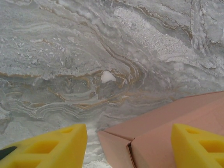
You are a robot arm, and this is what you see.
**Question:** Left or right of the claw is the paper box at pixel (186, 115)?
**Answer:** right

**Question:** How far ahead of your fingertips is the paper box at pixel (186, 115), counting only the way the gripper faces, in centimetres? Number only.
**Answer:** 3.3

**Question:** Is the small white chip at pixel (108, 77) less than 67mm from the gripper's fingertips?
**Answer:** No.

